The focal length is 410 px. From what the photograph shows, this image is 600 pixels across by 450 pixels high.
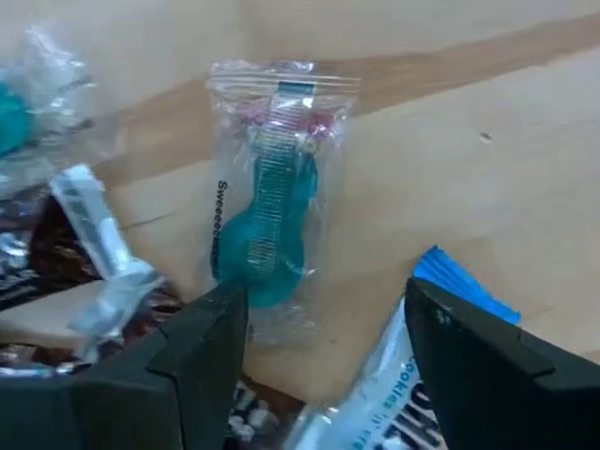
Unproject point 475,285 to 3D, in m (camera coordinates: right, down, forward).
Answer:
(0.052, 0.018, 0.120)

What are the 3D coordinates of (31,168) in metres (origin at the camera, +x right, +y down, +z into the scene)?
(-0.072, -0.015, 0.108)

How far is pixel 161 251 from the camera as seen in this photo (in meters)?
0.117

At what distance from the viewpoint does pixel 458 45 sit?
0.115 meters

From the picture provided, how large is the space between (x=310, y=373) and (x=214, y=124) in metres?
0.079

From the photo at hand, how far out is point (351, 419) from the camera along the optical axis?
0.376 ft

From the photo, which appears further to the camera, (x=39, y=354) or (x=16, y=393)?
(x=39, y=354)

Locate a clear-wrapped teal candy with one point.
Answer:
(265,238)

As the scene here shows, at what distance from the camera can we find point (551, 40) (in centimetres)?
11.6

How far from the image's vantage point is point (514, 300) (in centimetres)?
12.4

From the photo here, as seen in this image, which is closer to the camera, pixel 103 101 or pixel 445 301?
pixel 445 301

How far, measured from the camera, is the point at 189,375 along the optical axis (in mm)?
61

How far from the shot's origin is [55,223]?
10.4 centimetres

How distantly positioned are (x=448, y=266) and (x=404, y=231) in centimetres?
1.6

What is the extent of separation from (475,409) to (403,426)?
5.1cm

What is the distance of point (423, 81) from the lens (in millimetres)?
115

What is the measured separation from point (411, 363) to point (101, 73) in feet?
0.389

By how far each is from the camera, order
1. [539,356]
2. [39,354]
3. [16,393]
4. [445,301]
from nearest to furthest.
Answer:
[16,393] → [539,356] → [445,301] → [39,354]
